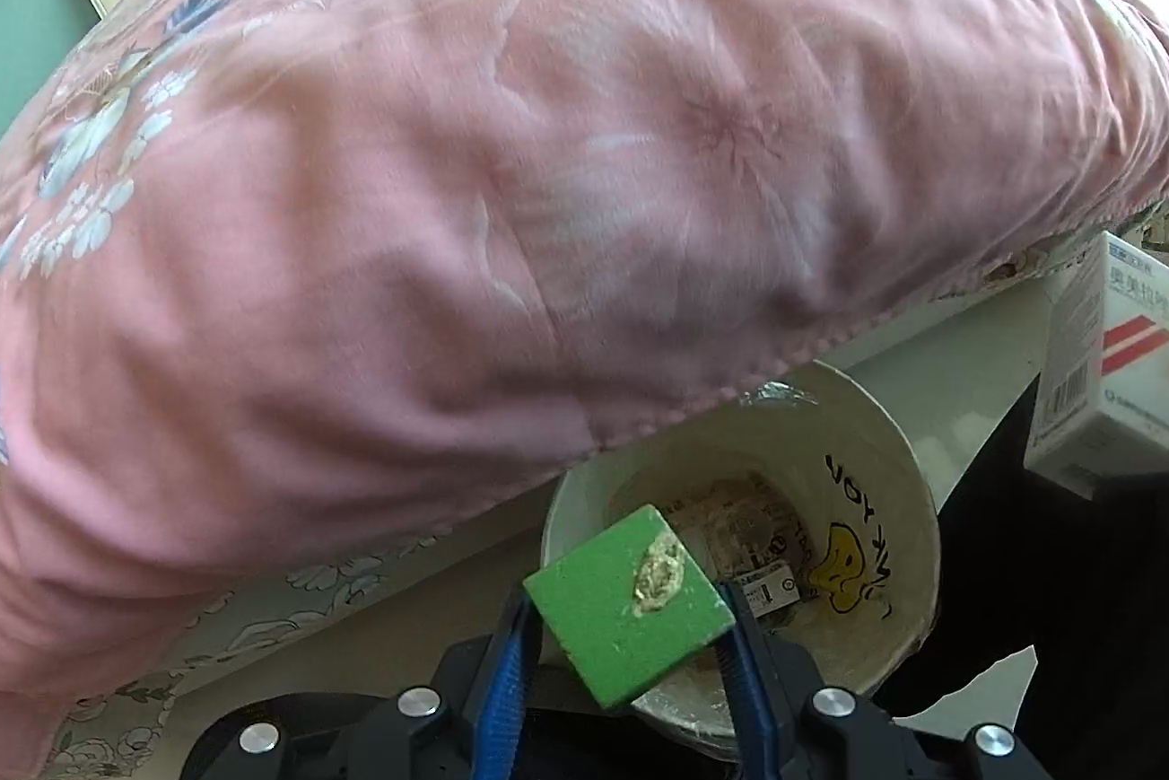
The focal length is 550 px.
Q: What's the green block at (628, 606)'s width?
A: roughly 3cm
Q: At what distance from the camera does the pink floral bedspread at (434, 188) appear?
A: roughly 12cm
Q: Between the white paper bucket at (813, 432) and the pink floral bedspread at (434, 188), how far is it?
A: roughly 36cm
